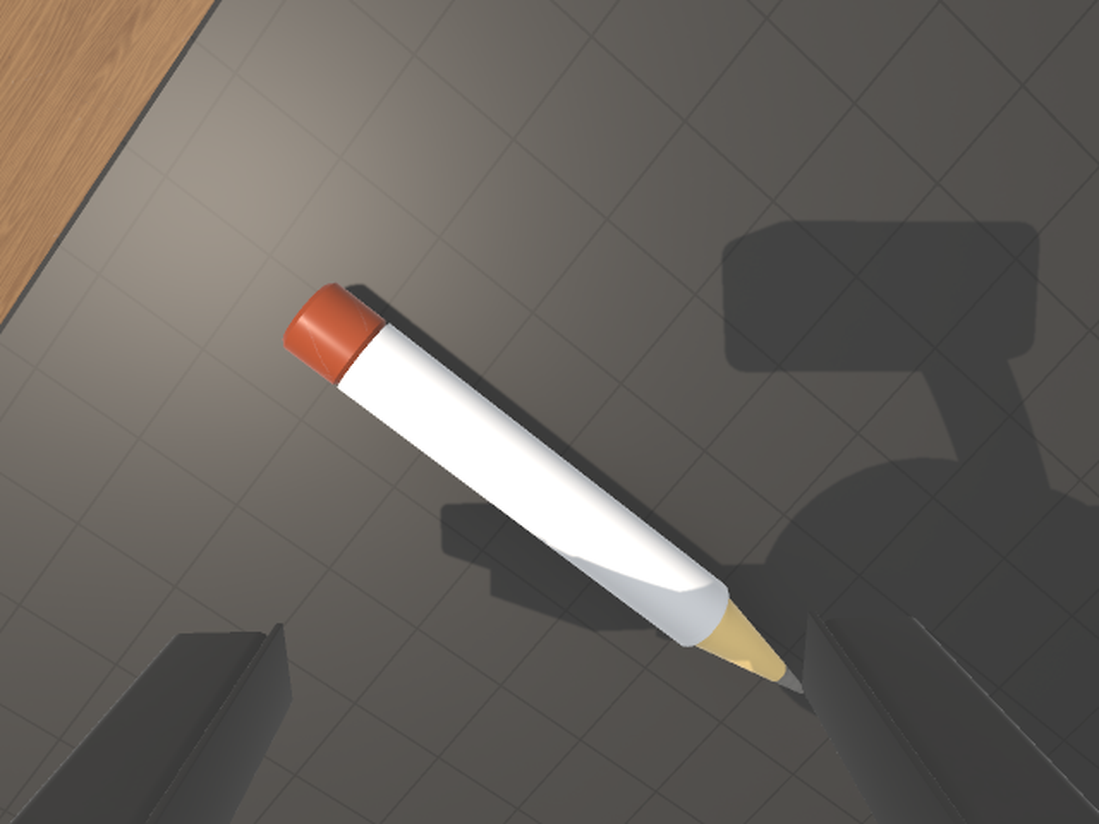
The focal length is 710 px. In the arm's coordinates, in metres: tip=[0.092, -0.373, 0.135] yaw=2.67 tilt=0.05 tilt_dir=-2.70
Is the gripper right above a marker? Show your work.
Marker: at (522, 478)
Where the gripper would land: (536, 520)
Offset right in the picture ≈ -0.002 m
Offset up in the picture ≈ 0.009 m
Picture right, in the arm's axes = (cos(yaw), sin(yaw)) = (cos(2.67), sin(2.67)) = (-0.891, 0.454)
Picture up, in the arm's axes = (-sin(yaw), cos(yaw)) = (-0.454, -0.891)
Move = offset right · picture right + offset up · picture up = -0.002 · (-0.891, 0.454) + 0.009 · (-0.454, -0.891) = (-0.002, -0.009) m
Goal = tip + move = (0.092, -0.373) + (-0.002, -0.009) = (0.090, -0.382) m
Length of the move = √((-0.002)² + (-0.009)²) = 0.009 m
Lined up (within 0.02 m)? 0.009 < 0.02, so yes
